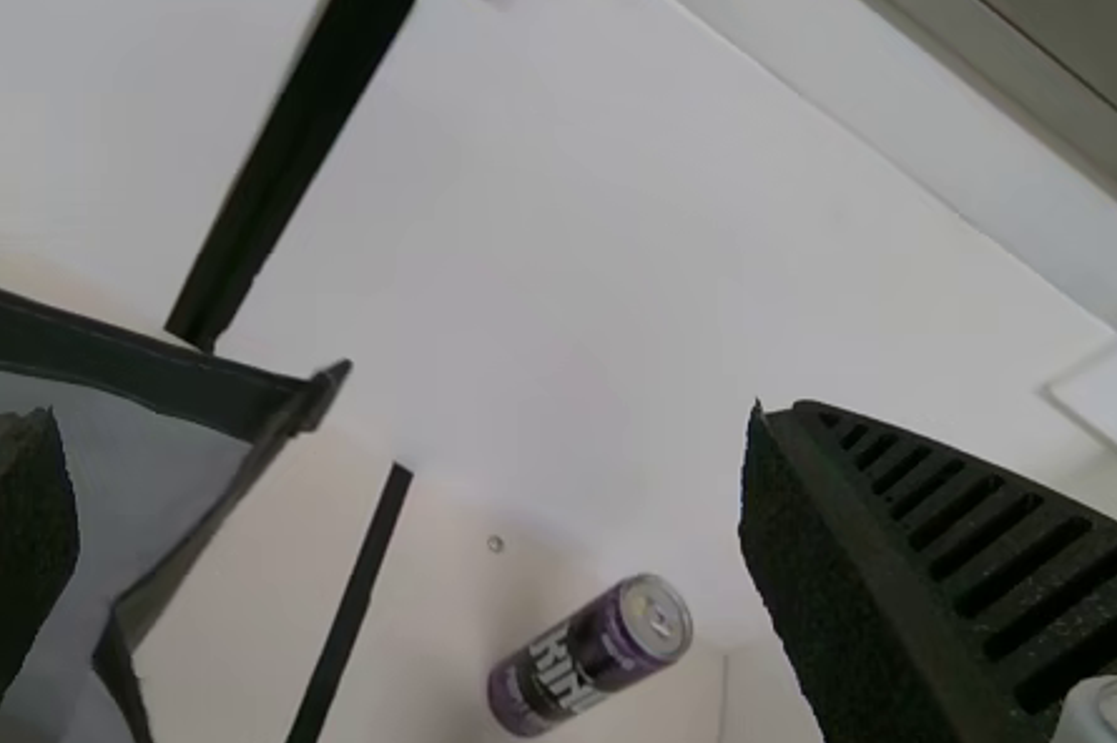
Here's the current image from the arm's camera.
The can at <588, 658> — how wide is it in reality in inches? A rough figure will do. Best guess: 2 inches.
